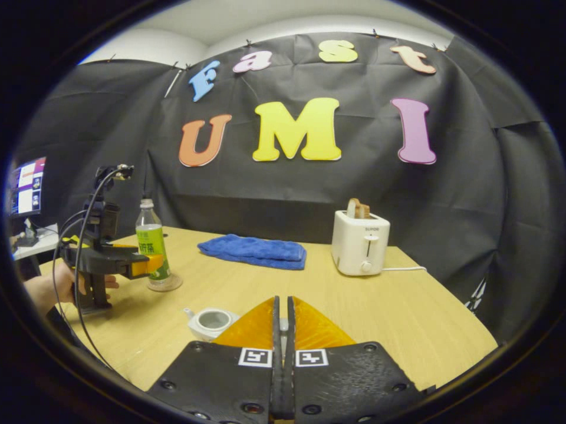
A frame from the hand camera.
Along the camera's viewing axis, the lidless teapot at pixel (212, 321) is 21 centimetres out.
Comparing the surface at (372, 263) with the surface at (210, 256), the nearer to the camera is the surface at (372, 263).
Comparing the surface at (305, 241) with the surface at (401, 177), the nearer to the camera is the surface at (401, 177).
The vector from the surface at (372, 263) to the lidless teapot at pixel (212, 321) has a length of 40 centimetres.
